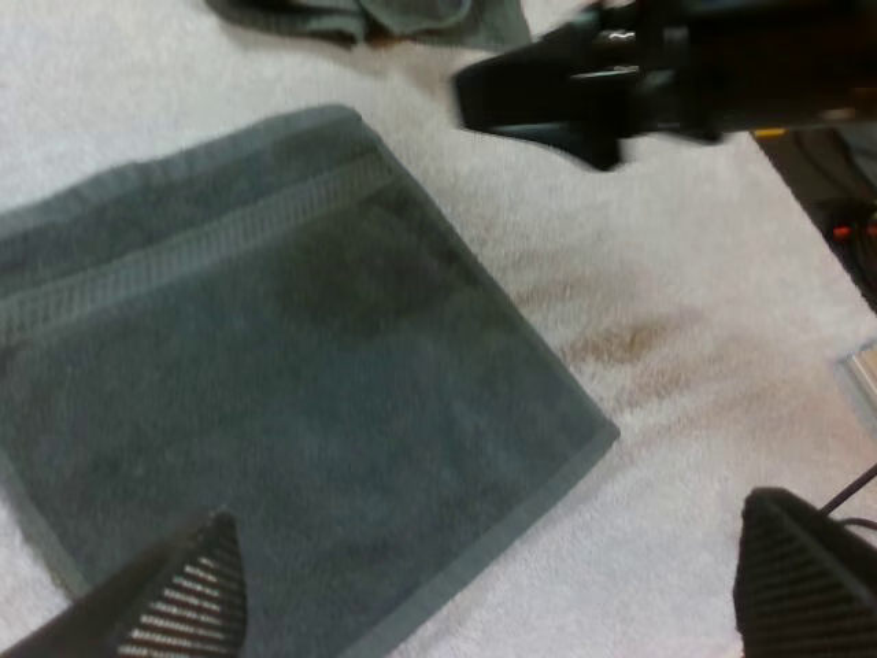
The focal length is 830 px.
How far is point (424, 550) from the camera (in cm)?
43.3
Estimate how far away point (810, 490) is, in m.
0.57
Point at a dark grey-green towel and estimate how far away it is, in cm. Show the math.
Location: (251, 325)
Opposite edges: (79, 185), (428, 615)
Apparent span = √((428 − 79)² + (615 − 185)²) = 554 px
True span ≈ 29.1 cm
Depth = focal length × true span ÷ apparent span = 830 × 29.1 ÷ 554 = 43.6 cm
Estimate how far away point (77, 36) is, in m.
0.50
